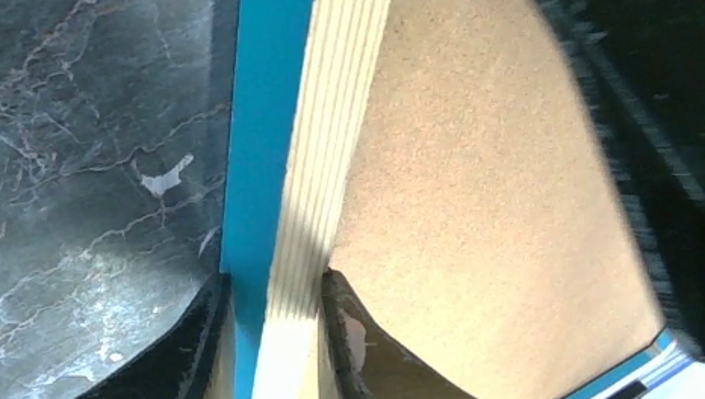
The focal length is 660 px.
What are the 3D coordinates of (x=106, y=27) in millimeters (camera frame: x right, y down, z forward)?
(-37, -26, 96)

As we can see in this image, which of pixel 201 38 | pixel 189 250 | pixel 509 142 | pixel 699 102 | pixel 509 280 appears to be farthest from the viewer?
pixel 509 280

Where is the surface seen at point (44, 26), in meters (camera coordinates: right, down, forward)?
(-0.044, -0.025, 0.090)

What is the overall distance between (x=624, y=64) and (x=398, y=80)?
0.055m

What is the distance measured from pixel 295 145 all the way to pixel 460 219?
0.272 feet

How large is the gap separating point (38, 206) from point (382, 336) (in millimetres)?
62

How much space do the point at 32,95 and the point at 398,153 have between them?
0.082 meters

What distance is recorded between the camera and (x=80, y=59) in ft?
0.316

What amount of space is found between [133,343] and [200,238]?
0.033 metres

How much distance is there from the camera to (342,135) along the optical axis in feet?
0.396

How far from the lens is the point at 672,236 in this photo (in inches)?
3.90

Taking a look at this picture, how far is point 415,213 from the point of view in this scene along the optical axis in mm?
171

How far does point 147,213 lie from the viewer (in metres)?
0.125

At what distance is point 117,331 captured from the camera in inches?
5.60

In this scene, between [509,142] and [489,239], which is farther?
[489,239]

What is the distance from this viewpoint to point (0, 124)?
95mm

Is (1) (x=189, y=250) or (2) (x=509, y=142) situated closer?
(1) (x=189, y=250)

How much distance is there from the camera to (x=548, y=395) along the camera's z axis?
1.134 ft

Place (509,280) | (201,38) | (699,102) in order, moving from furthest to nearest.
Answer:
(509,280)
(201,38)
(699,102)

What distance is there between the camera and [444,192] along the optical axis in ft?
0.566

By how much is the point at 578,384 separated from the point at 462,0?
0.956 feet

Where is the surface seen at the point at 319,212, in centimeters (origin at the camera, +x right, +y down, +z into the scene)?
(-0.7, 0.3, 13.1)
